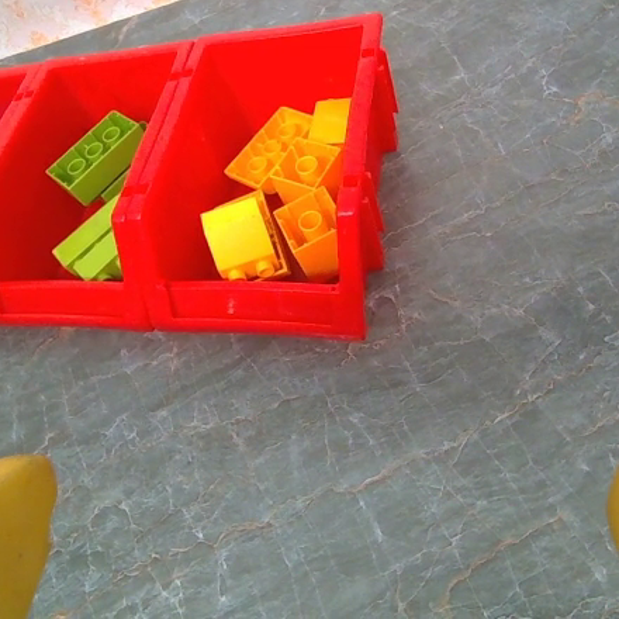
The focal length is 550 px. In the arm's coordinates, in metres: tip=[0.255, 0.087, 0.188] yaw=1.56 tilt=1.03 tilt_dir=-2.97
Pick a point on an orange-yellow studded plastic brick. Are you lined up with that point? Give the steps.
Orange-yellow studded plastic brick: at (252, 165)
Going straight down, the gripper lands at: (450, 560)
Gap right in the picture ≈ -0.095 m
Gap up in the picture ≈ 0.225 m
Picture right, in the arm's axes = (cos(yaw), sin(yaw)) = (cos(1.56), sin(1.56)) = (0.011, 1.000)
Picture up, in the arm's axes = (-sin(yaw), cos(yaw)) = (-1.000, 0.011)
Move = gap right × picture right + gap up × picture up = -0.095 × (0.011, 1.000) + 0.225 × (-1.000, 0.011) = (-0.226, -0.093) m
New position = tip + move = (0.255, 0.087) + (-0.226, -0.093) = (0.029, -0.006) m
Length of the move = √((-0.226)² + (-0.093)²) = 0.244 m
Lined up (within 0.02 m)? 0.244 ≥ 0.02, so no
